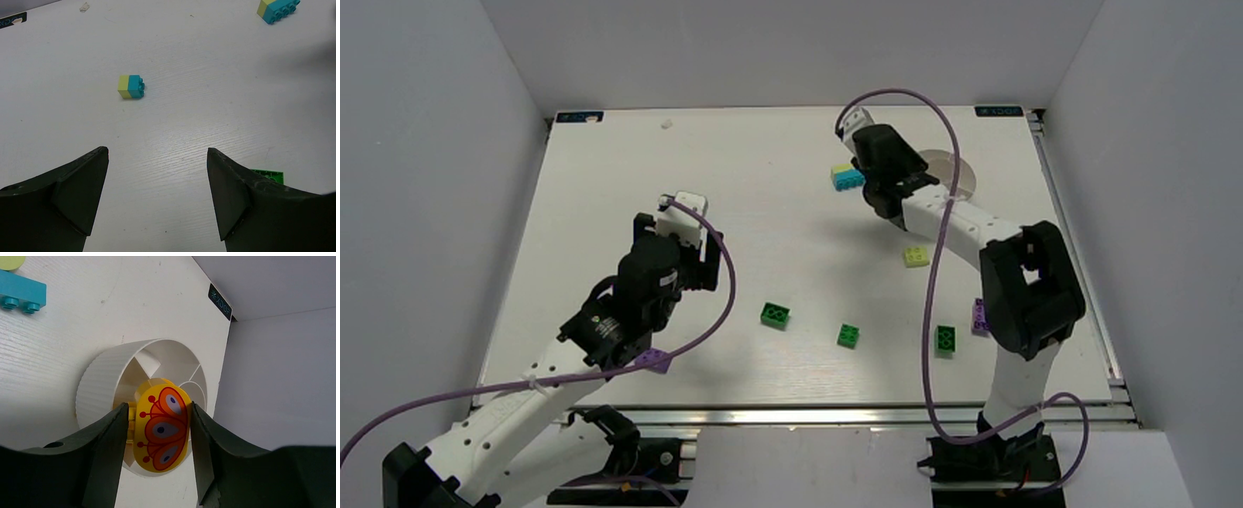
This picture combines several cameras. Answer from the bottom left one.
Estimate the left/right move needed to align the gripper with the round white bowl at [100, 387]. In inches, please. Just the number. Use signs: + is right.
-2.2
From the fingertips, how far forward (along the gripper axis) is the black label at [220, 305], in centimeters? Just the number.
36.0
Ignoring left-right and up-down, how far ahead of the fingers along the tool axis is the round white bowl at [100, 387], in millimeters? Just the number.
33
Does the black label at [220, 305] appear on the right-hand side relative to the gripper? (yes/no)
Yes
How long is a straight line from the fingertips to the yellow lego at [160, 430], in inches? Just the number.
0.7
